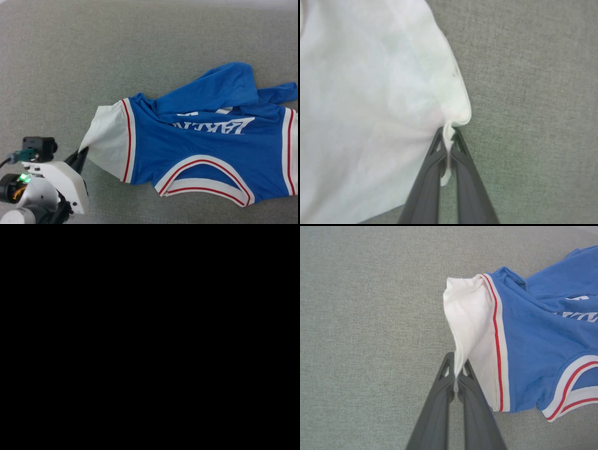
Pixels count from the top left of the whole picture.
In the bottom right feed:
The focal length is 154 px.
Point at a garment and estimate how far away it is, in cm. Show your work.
Pixel: (543, 341)
Edges: (545, 268), (568, 411)
Apparent size = √((568 - 545)² + (411 - 268)²) = 145 px
Actual size ≈ 20.4 cm
Distance from the camera = focal length × actual size / apparent size = 154 × 20.4 / 145 = 21.7 cm
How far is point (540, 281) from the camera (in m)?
0.21
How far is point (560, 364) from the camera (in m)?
0.20
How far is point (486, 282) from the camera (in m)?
0.18
